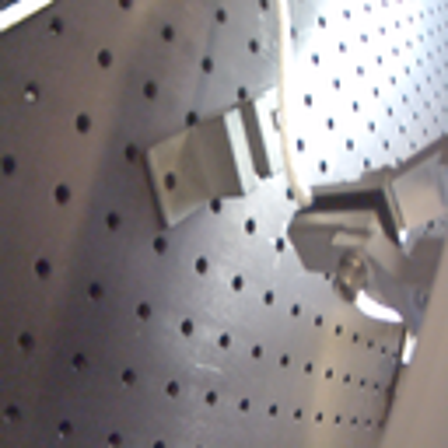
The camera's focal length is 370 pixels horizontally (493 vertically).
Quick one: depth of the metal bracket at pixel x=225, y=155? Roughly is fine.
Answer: Somewhere near 164 millimeters.
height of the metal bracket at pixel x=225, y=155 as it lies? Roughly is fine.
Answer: Its top is 28 millimeters up.
